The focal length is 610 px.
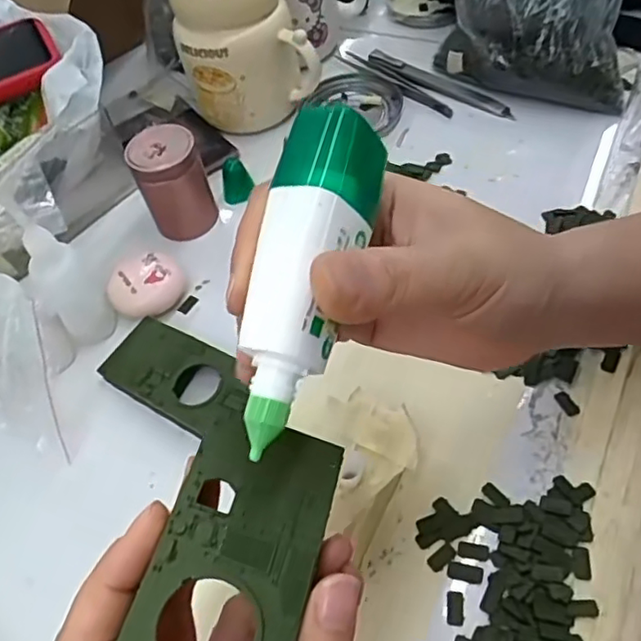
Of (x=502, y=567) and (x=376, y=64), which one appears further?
(x=376, y=64)

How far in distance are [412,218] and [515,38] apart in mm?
306

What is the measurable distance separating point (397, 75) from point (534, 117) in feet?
0.37

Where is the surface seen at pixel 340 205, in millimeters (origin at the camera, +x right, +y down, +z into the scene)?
(6, -32, 169)

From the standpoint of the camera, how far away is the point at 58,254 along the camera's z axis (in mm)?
349

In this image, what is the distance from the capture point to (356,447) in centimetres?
29.0

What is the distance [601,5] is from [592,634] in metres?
0.40

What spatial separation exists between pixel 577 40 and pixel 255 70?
22.7cm

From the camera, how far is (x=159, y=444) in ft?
1.11

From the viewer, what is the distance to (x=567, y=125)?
46.0 centimetres

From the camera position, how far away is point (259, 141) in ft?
1.57

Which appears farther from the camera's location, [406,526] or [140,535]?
[406,526]

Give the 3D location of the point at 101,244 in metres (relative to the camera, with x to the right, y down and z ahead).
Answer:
(-0.165, -0.058, 0.461)

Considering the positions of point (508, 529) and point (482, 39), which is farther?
point (482, 39)

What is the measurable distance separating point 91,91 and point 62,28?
7.4 cm

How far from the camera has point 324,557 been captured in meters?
0.19

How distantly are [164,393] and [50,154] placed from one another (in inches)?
7.62

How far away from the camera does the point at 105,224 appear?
46.1 cm

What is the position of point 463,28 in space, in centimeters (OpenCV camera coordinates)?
(10.8, -22.2, 46.2)

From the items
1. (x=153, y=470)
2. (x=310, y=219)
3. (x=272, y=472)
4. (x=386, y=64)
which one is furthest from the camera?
(x=386, y=64)

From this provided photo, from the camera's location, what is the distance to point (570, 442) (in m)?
0.31

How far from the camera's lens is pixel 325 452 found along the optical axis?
20.2 cm

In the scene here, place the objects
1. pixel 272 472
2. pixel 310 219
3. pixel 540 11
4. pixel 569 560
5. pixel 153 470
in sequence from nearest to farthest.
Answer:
pixel 310 219
pixel 272 472
pixel 569 560
pixel 153 470
pixel 540 11
